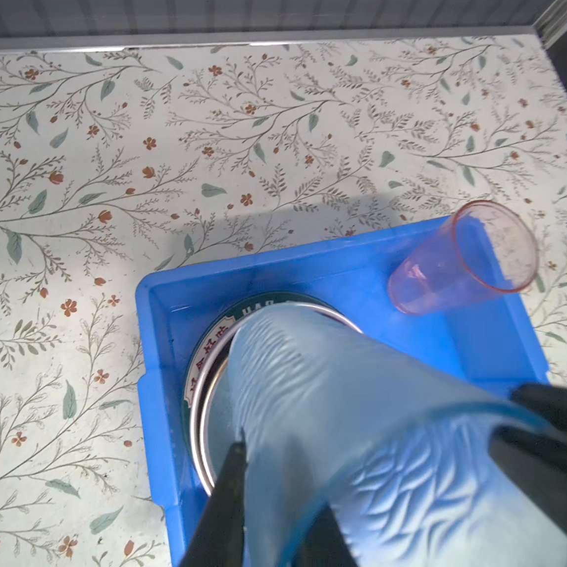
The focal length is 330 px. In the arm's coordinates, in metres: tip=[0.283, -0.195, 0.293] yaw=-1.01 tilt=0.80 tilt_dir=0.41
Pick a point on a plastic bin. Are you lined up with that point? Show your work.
Plastic bin: at (478, 342)
Spot straight below the gripper: (262, 463)
Gap right in the picture ≈ 0.286 m
Gap up in the picture ≈ 0.066 m
Picture right, in the arm's axes = (cos(yaw), sin(yaw)) = (cos(-1.01), sin(-1.01)) = (0.532, -0.847)
Picture up, in the arm's axes = (-sin(yaw), cos(yaw)) = (0.847, 0.532)
Move = gap right · picture right + gap up · picture up = 0.286 · (0.532, -0.847) + 0.066 · (0.847, 0.532) = (0.208, -0.207) m
Target = tip + move = (0.283, -0.195) + (0.208, -0.207) = (0.491, -0.402) m
Length of the move = √(0.208² + (-0.207)²) = 0.293 m
Lined up (within 0.02 m)? 0.293 ≥ 0.02, so no
